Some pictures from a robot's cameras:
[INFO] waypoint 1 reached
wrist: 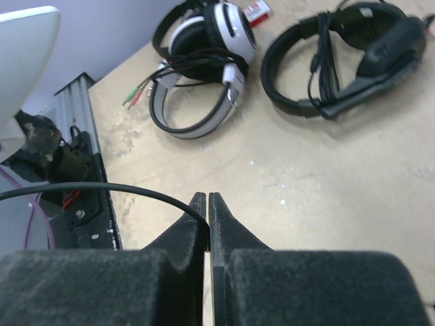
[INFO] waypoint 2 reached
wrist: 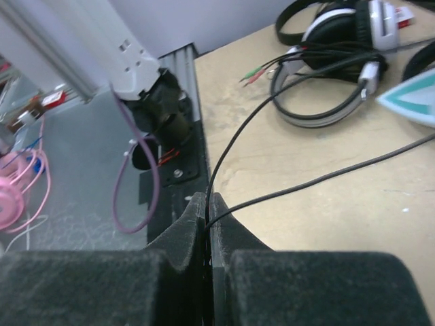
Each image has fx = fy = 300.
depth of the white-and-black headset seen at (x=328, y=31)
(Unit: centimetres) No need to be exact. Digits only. 44
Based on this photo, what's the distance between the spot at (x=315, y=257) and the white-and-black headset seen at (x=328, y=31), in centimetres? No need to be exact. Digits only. 48
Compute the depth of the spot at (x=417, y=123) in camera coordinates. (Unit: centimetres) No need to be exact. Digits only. 40
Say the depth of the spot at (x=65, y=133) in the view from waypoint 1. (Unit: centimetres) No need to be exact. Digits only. 62
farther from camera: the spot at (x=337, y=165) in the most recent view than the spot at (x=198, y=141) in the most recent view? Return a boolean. false
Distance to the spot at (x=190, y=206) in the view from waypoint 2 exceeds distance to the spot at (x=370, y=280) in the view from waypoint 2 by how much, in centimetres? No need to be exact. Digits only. 9
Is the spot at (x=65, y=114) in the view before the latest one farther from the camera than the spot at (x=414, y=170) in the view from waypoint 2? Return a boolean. true
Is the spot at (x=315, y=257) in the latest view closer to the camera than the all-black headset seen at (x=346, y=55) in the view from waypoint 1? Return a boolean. true
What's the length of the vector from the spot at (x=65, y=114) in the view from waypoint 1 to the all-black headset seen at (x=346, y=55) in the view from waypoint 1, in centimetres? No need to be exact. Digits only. 57
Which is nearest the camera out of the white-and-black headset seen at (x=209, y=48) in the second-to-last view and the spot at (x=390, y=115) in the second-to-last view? spot at (x=390, y=115) in the second-to-last view
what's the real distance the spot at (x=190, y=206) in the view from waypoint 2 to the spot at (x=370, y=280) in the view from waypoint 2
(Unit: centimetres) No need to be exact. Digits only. 9
